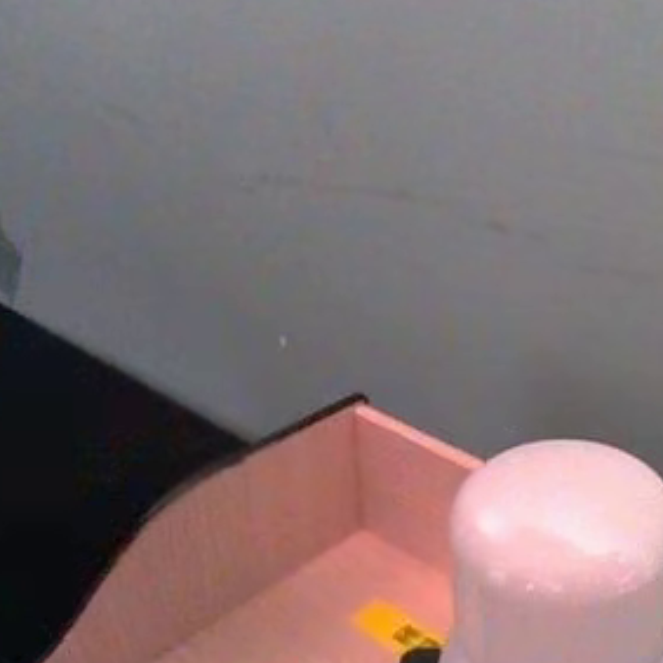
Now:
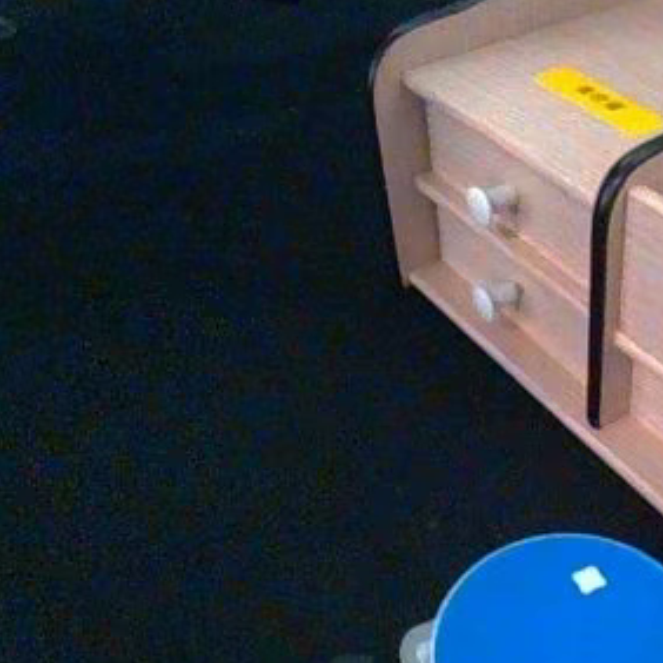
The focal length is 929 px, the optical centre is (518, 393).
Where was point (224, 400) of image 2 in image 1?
out of view
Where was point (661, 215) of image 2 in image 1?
out of view
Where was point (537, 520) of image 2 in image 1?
out of view
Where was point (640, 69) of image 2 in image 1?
out of view
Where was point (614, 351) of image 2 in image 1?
out of view
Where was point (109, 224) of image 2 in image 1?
out of view
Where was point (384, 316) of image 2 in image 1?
out of view
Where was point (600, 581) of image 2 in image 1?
out of view
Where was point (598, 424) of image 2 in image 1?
out of view
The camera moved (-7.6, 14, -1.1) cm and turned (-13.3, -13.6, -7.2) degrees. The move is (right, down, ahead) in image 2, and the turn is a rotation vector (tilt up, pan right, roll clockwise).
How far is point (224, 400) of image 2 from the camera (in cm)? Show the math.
In image 1: out of view, so can't triangulate
Depth ≈ 31.2 cm
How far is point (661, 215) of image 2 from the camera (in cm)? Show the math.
In image 1: out of view, so can't triangulate
Depth ≈ 22.5 cm
